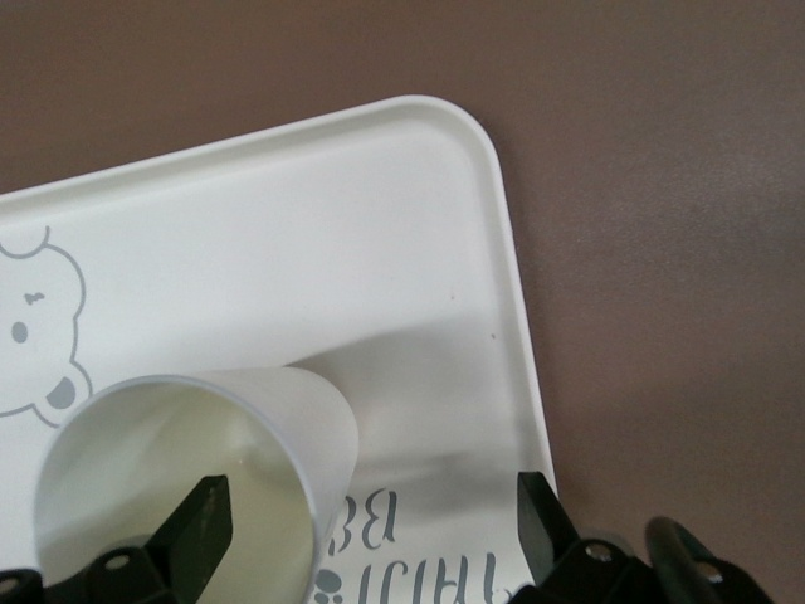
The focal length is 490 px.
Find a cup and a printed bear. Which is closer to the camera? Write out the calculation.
Cup: pixel (272, 428), depth ≈ 12.1 cm
Printed bear: pixel (43, 380), depth ≈ 21.9 cm
Depths: 12.1 < 21.9
Closer to the camera: cup
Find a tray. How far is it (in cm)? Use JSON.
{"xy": [336, 244], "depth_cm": 19.7}
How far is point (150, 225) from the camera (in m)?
0.209
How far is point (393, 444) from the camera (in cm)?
19.4
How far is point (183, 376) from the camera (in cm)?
13.7
